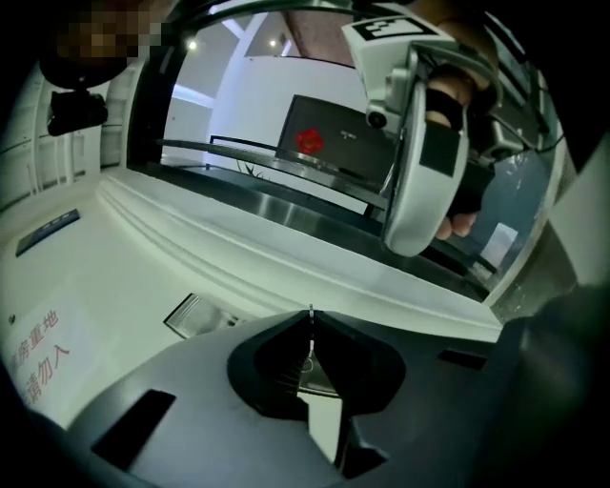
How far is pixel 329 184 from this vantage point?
41.6cm

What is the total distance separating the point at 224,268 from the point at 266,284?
0.080m

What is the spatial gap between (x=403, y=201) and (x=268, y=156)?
460mm

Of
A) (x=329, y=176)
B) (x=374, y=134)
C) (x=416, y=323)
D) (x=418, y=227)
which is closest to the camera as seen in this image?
(x=418, y=227)

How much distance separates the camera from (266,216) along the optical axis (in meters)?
0.458

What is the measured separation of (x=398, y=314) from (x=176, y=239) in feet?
1.584

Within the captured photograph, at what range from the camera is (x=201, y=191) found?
464 millimetres

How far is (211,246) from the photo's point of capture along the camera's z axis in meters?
0.252

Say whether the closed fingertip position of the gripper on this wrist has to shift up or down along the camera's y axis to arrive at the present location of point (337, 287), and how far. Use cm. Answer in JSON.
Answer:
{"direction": "down", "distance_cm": 3.3}

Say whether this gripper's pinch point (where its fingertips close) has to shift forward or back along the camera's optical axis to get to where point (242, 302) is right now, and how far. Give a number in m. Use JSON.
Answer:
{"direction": "forward", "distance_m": 0.096}

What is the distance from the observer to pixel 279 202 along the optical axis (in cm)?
43.3

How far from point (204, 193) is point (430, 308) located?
0.808m

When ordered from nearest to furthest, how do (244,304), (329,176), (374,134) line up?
(244,304)
(329,176)
(374,134)

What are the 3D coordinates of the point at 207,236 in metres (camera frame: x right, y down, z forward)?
(-0.206, -0.011, 0.264)

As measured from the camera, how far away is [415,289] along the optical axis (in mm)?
394

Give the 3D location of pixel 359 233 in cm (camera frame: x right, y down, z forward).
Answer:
(16.4, -2.8, 42.9)

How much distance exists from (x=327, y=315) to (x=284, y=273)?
167 mm

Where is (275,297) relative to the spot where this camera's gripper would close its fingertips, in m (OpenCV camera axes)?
(-0.058, 0.037, 0.110)

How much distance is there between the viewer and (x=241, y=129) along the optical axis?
2.658 m

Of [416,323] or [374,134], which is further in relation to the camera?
[374,134]

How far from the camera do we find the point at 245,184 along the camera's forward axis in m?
0.461

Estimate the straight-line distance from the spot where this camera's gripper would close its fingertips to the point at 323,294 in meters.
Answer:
0.144

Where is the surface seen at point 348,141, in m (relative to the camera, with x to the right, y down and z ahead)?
(0.844, -2.053, 2.524)

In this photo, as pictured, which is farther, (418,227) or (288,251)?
(288,251)

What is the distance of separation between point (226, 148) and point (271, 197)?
0.843ft

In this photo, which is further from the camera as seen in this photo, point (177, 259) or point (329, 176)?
point (329, 176)

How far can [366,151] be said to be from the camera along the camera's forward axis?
254.1cm
